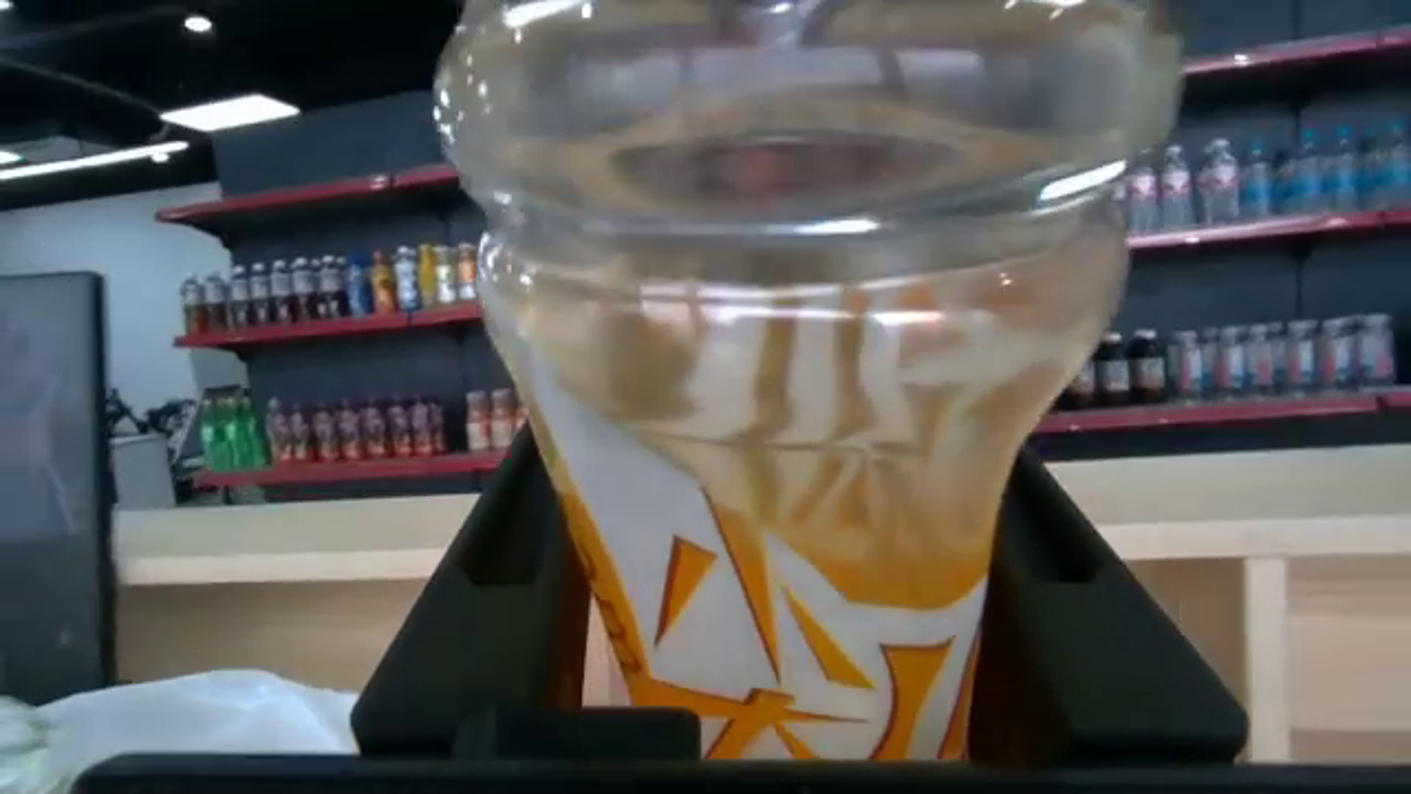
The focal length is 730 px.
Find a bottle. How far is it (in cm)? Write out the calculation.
Position in the image: (1257, 186)
Opposite edges: (1257, 137), (1257, 219)
Size in pixels = 219 - 137 = 82 px
Real size ≈ 17.6 cm
Distance = focal length * real size / size in pixels = 730 * 17.6 / 82 = 156.7 cm
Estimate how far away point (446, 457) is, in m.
1.934
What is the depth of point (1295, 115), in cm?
153.5
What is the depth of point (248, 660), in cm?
58.5
